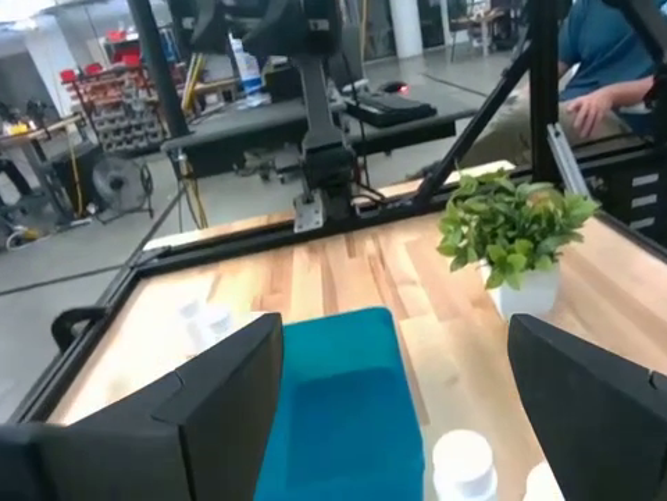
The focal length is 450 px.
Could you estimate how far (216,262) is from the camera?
675 mm

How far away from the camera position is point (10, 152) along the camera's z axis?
3561 mm

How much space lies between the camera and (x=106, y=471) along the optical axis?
0.144 feet

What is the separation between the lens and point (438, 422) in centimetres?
34.4

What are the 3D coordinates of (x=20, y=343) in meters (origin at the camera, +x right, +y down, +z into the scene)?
(-1.496, 0.443, 2.212)

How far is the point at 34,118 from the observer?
354.3 centimetres

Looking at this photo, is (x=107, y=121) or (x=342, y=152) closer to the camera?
(x=342, y=152)

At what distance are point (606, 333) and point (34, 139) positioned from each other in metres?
4.00

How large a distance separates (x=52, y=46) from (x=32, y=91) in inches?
14.37

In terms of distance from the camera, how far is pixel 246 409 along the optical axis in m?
0.08

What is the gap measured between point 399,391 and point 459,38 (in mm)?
4257

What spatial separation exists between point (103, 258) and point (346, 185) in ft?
8.54

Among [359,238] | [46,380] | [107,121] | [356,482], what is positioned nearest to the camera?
[356,482]

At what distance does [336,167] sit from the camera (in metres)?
0.68

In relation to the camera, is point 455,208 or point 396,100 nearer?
point 455,208

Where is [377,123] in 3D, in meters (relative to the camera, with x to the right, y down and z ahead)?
(0.109, -0.312, 1.110)

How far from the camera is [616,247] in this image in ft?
1.57
